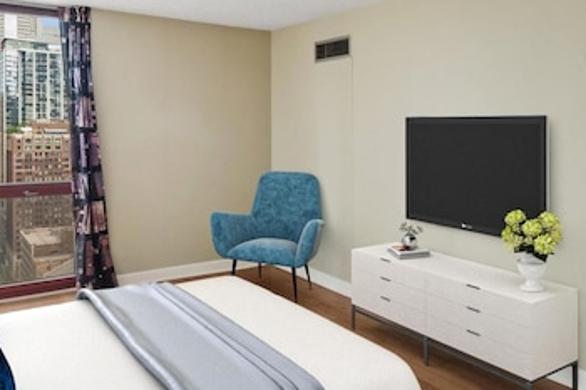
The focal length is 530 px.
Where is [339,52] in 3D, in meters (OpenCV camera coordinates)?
(0.40, -1.29, 4.76)

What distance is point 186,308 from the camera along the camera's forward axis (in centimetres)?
263

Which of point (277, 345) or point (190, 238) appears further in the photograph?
point (190, 238)

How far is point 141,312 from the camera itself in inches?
101

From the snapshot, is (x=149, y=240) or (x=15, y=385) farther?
(x=149, y=240)

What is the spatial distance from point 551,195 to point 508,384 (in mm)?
1155

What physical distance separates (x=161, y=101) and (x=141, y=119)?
0.27 meters

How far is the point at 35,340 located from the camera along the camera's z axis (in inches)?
88.6

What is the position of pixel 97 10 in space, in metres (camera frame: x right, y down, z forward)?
(-1.74, -1.64, 4.49)

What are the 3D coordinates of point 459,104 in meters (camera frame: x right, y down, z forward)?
(1.16, -0.65, 3.83)

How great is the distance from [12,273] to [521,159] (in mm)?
4099

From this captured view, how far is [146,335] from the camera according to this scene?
7.54 feet

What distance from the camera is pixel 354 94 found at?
468 cm

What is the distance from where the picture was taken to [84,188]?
14.6 ft

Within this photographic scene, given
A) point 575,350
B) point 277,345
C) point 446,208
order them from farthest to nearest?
1. point 446,208
2. point 575,350
3. point 277,345

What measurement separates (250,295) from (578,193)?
199 cm

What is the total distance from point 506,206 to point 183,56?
3.18 meters

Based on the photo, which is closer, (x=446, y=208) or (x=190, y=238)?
(x=446, y=208)

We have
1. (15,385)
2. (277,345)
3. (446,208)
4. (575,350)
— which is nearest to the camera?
(15,385)

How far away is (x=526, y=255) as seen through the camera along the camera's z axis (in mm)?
3202

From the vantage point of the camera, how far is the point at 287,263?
4.48 m

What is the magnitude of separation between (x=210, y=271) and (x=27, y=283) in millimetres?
1710

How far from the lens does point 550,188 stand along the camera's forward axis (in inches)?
133
